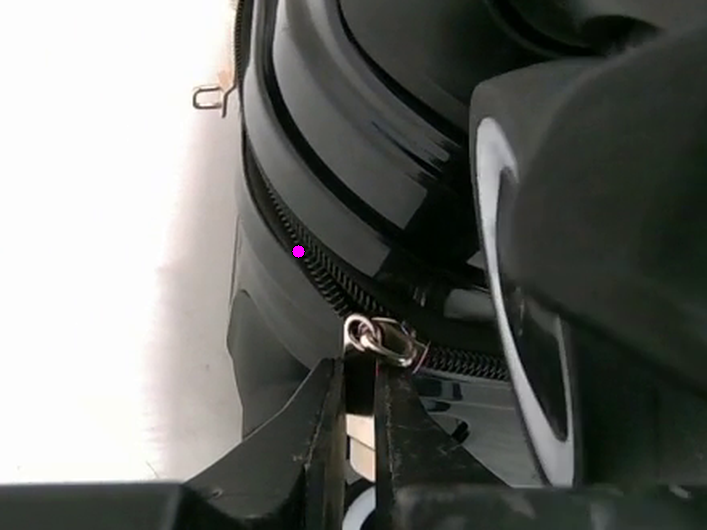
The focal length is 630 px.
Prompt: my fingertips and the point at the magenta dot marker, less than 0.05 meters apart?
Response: yep

